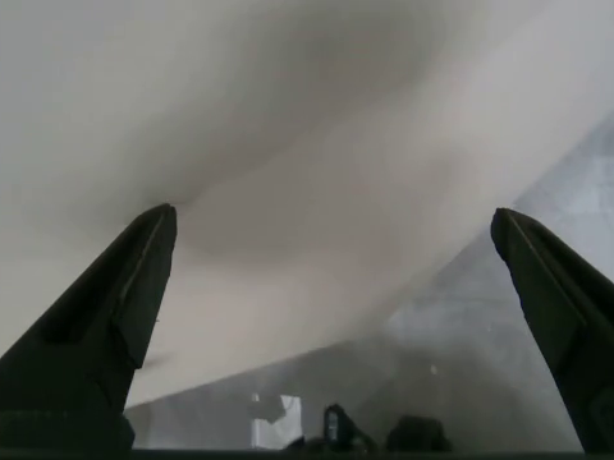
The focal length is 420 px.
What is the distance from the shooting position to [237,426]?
2.636 ft

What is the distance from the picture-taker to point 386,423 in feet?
2.205

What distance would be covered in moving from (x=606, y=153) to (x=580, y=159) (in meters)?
0.031

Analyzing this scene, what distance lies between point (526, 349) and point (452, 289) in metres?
0.130

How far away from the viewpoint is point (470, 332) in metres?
0.633

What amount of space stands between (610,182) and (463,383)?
351 mm

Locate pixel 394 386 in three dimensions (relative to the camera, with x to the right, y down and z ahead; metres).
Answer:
(0.141, 0.254, 0.674)

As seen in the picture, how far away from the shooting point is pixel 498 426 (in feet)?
1.942

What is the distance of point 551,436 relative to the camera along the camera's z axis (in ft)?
1.835

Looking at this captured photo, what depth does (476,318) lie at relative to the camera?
2.071 feet

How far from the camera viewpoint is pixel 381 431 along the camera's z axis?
26.59 inches

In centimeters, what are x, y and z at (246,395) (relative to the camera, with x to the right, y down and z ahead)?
(-11.7, 32.0, 80.4)

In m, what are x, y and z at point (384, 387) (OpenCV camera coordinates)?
(0.126, 0.259, 0.682)

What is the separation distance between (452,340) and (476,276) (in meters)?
0.105

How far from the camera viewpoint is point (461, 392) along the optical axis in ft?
2.047

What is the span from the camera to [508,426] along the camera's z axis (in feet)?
1.922
